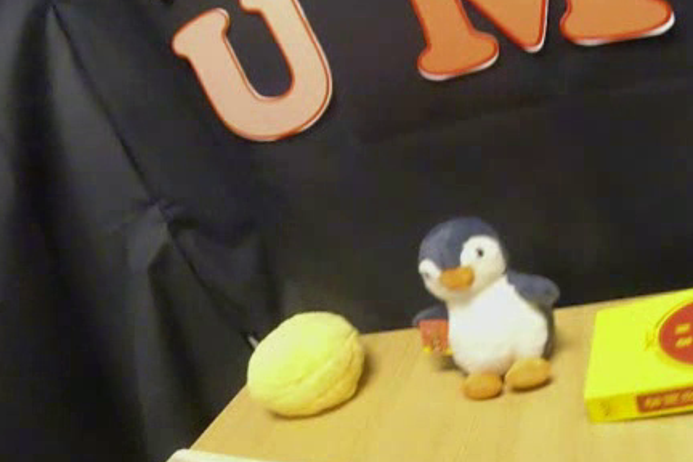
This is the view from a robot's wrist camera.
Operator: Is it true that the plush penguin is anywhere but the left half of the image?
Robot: Yes
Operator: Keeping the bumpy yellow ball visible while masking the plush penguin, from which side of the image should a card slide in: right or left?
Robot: Right
